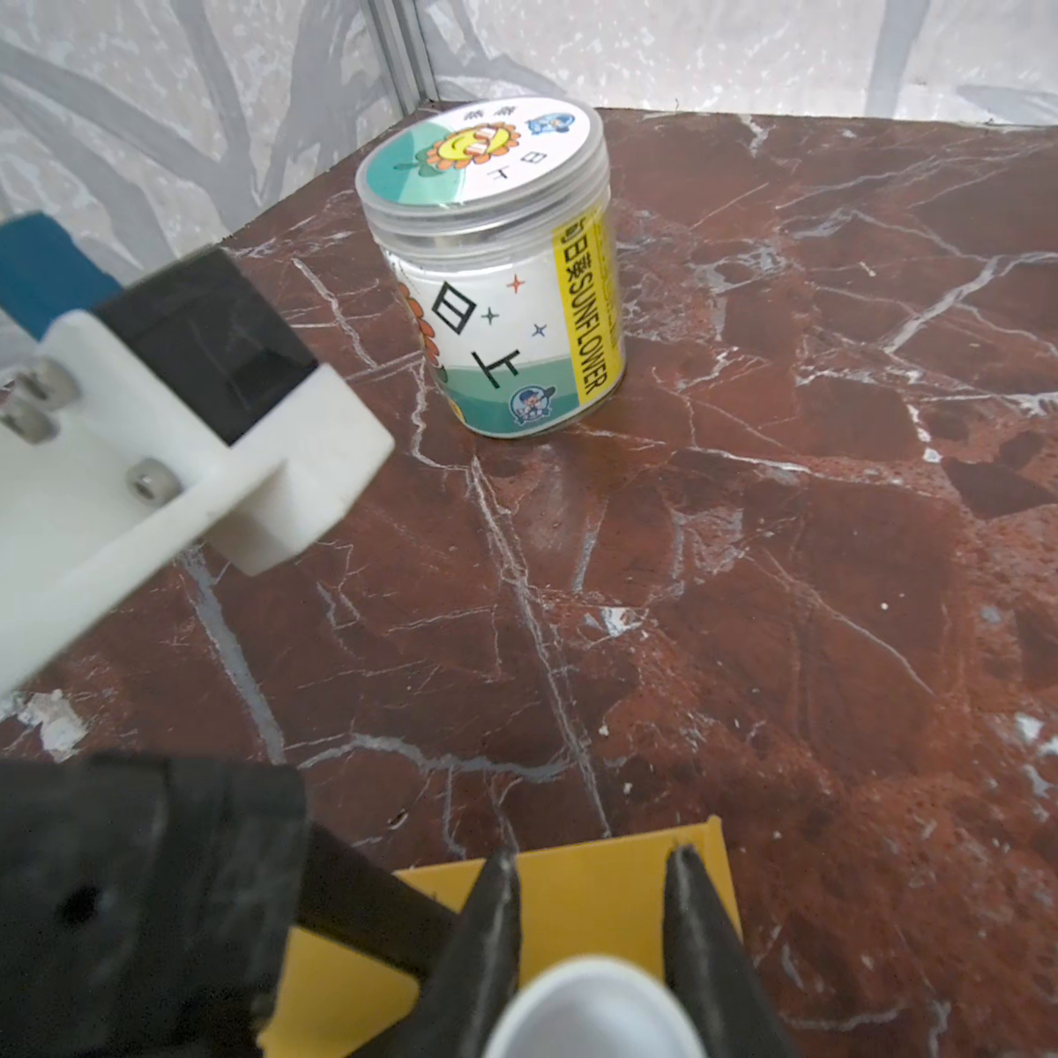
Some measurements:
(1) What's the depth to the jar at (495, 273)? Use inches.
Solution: 7.4
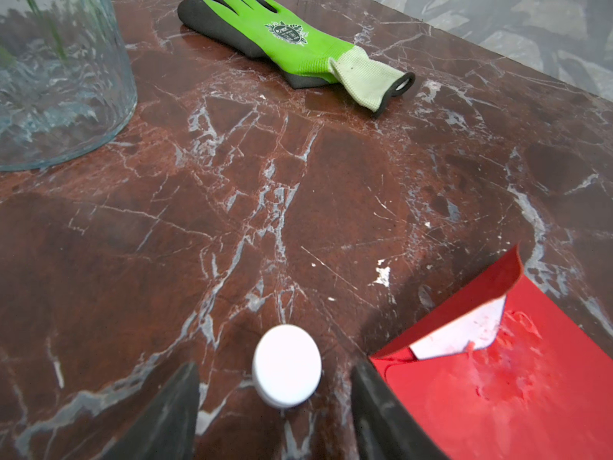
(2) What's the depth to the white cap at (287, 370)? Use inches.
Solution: 3.4
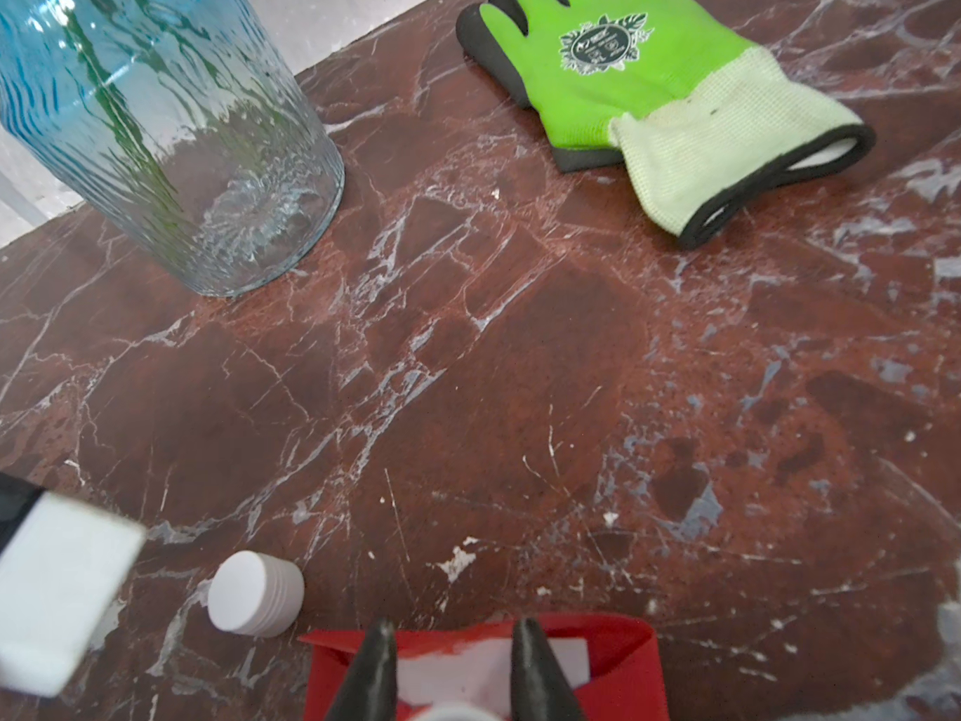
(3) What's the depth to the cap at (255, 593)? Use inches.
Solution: 6.1
